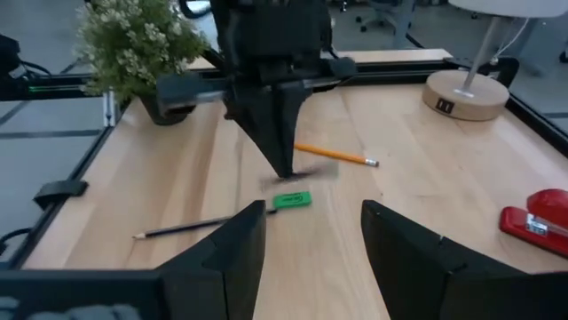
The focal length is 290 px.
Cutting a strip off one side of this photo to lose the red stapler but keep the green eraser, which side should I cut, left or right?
right
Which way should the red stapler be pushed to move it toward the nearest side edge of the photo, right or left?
right
